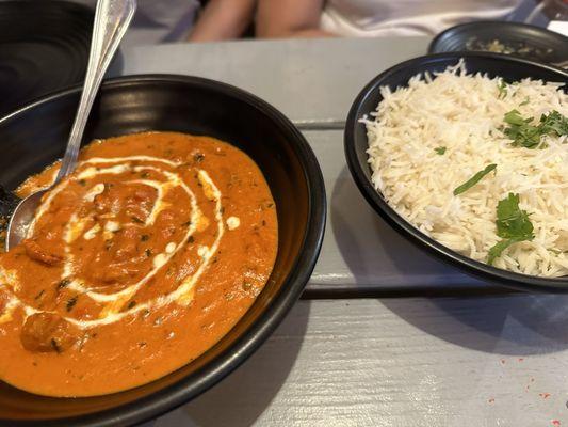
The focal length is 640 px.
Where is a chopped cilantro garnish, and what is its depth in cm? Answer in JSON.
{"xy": [510, 225], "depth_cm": 33.6}
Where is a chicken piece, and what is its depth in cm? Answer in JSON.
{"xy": [48, 333], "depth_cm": 30.7}
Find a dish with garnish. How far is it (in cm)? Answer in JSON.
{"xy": [504, 41], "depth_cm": 52.5}
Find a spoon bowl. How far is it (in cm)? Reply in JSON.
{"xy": [22, 219], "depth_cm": 36.6}
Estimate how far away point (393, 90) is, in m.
0.414
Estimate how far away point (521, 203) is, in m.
0.349
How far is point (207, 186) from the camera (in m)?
0.378
